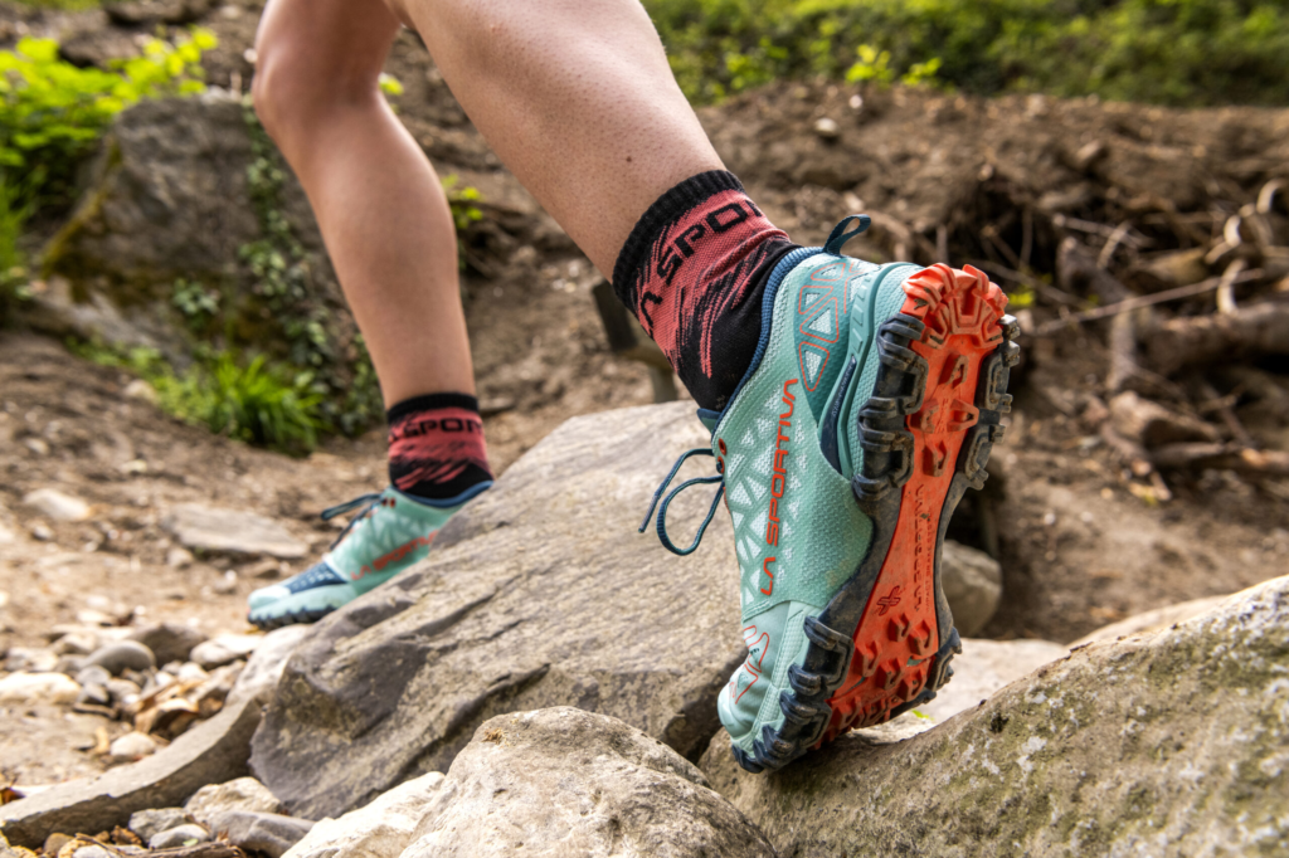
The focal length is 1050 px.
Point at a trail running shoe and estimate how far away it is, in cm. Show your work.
Location: (850, 490)
Opposite edges: (796, 756), (865, 219)
Size in pixels = sqrt((865 - 796)^2 + (756 - 219)^2) = 541 px
Actual size: about 23.5 cm
Distance = focal length * actual size / size in pixels = 1050 * 23.5 / 541 = 45.6 cm
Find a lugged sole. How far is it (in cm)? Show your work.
Location: (904, 512)
Opposite edges: (830, 740), (977, 272)
Size in pixels = sqrt((977 - 830)^2 + (740 - 272)^2) = 491 px
Actual size: about 20.9 cm
Distance = focal length * actual size / size in pixels = 1050 * 20.9 / 491 = 44.7 cm
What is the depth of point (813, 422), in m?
0.46
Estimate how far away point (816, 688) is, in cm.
44.6
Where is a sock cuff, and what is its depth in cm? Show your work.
Location: (661, 222)
Opposite edges: (613, 291), (715, 170)
Size in pixels = sqrt((715 - 613)^2 + (291 - 170)^2) = 158 px
Actual size: about 7.3 cm
Distance = focal length * actual size / size in pixels = 1050 * 7.3 / 158 = 48.5 cm
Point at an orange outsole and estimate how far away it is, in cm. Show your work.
Location: (922, 496)
Opposite edges: (871, 725), (968, 268)
Size in pixels = sqrt((968 - 871)^2 + (725 - 268)^2) = 467 px
Actual size: about 20.1 cm
Distance = focal length * actual size / size in pixels = 1050 * 20.1 / 467 = 45.2 cm
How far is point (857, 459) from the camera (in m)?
0.44
